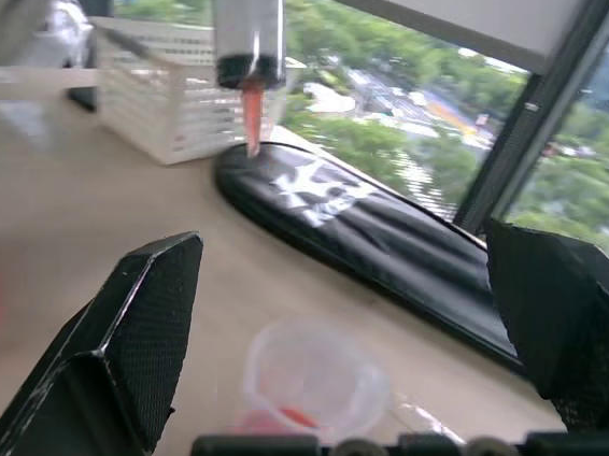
Prompt: Depth reading at pixel (39,10)? [cm]
Response: 83.8cm

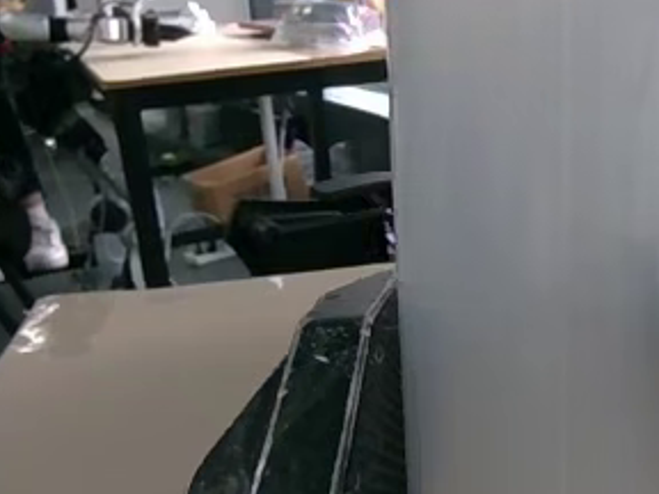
Prompt: Depth reading at pixel (477,257)? [cm]
Response: 7.9cm

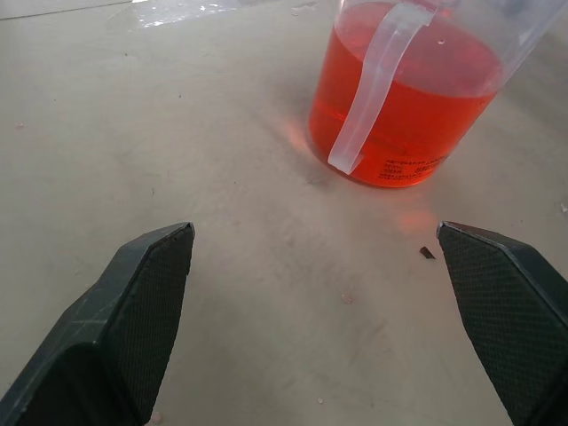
Prompt: Depth reading at pixel (405,359)? [cm]
Response: 12.8cm

